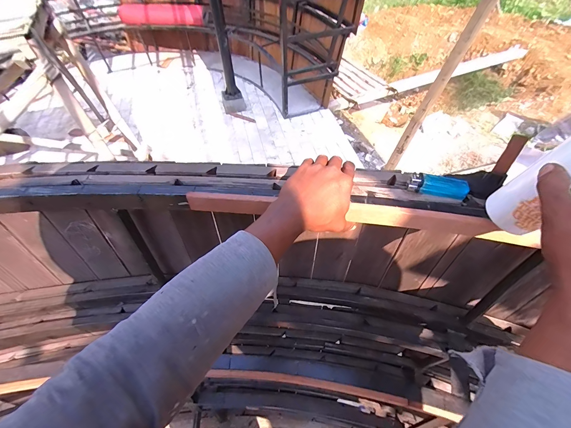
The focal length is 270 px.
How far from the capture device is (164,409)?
0.211m

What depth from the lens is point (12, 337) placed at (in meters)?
0.608

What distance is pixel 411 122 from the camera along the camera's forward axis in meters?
1.662

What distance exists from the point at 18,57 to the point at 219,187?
4.328 ft

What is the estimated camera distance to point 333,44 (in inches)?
82.85

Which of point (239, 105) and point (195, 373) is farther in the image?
point (239, 105)

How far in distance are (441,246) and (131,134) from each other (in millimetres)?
2106

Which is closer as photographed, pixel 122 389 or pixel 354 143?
pixel 122 389

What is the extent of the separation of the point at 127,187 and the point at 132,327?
0.268 meters

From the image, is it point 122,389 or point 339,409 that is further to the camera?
point 339,409

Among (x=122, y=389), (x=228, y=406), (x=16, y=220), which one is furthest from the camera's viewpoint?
(x=228, y=406)

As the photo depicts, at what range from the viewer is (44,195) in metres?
0.416

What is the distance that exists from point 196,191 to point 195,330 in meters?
0.235

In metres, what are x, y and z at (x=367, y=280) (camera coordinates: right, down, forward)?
(0.188, 0.153, 0.610)

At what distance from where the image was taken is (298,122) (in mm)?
2358

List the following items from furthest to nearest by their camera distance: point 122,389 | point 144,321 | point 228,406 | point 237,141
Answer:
point 237,141, point 228,406, point 144,321, point 122,389

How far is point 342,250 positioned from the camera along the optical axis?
541 mm

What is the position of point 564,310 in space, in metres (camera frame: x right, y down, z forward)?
(0.229, 0.080, 0.219)

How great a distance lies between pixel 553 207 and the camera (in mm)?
241

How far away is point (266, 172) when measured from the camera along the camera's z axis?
0.438 meters

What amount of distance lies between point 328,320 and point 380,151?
6.806 ft

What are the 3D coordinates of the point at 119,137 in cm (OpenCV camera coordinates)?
(-130.8, -60.4, 210.4)

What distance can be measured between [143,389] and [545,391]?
0.312 metres
